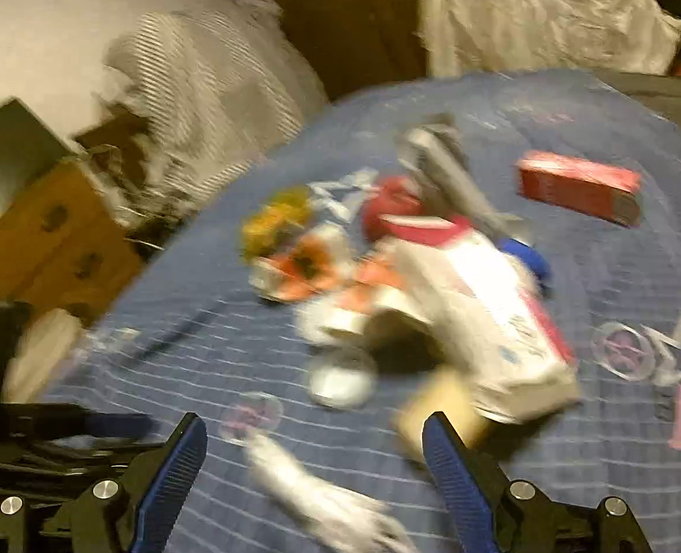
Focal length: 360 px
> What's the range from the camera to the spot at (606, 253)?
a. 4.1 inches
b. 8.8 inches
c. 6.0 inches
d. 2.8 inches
b
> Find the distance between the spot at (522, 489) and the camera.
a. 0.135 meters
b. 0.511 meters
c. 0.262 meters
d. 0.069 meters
d
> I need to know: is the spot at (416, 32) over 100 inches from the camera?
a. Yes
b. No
b
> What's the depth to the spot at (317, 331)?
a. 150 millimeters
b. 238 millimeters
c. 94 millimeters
b
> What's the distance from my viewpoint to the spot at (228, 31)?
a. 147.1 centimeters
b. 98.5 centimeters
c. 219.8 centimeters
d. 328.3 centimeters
a
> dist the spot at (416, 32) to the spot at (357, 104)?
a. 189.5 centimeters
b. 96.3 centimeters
b
